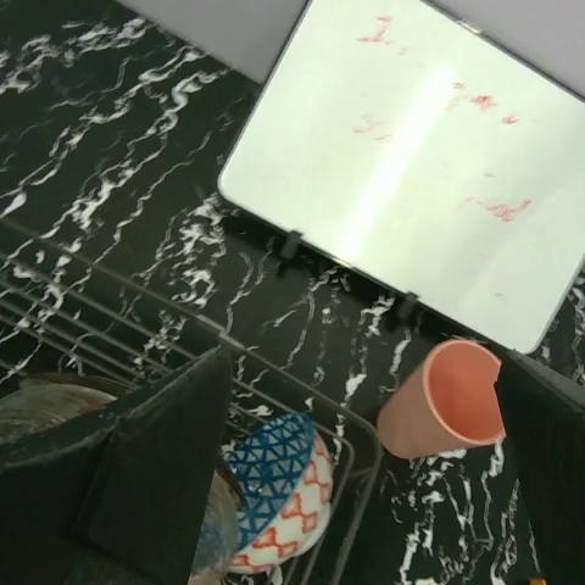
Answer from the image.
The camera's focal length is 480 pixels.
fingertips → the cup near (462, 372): 0.30 meters
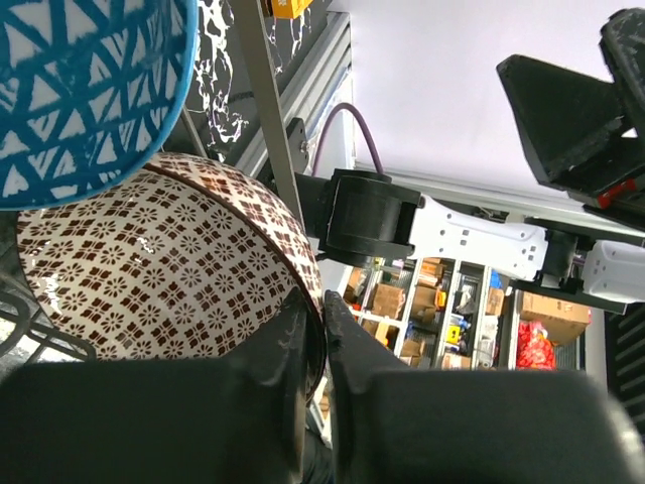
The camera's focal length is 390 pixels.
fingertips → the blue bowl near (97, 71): 0.10 meters
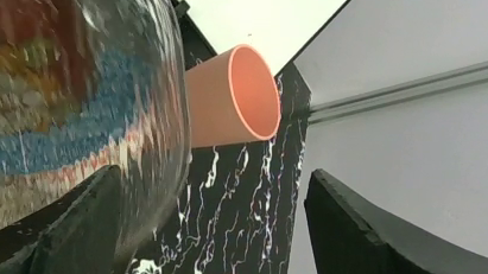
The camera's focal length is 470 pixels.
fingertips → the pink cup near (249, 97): 0.31 meters
